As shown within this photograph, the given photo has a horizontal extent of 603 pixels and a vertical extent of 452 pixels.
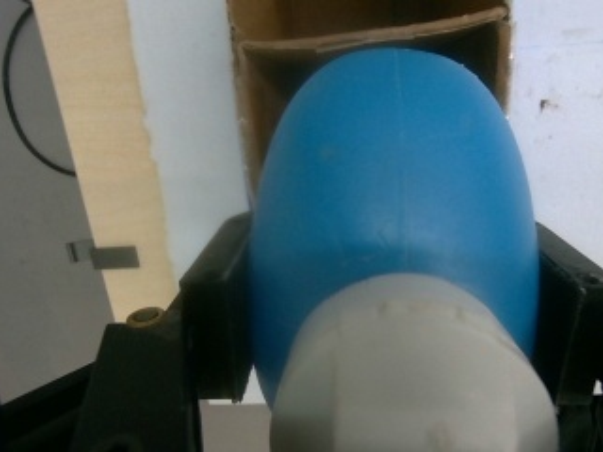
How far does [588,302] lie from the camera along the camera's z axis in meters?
0.07

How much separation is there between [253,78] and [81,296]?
4.136 ft

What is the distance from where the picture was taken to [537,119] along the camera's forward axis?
289mm

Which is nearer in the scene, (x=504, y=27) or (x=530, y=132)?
(x=504, y=27)

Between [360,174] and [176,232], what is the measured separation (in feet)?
1.08

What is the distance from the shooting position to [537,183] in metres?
0.30

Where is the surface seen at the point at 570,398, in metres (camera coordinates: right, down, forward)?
(0.051, 0.033, 0.074)

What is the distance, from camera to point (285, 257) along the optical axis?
76 millimetres

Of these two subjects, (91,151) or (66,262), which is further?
(66,262)

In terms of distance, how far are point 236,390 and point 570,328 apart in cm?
6.4

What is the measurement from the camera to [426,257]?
68mm

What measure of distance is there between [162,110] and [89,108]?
0.07 metres

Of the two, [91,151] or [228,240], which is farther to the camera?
[91,151]

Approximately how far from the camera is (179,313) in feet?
0.24

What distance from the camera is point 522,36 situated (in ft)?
0.91

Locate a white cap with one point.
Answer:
[413, 375]

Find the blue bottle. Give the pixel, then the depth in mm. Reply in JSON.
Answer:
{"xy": [396, 189], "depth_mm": 71}

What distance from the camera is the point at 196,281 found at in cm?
7.5

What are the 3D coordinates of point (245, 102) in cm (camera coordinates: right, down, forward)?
(-2.0, -4.6, 15.5)
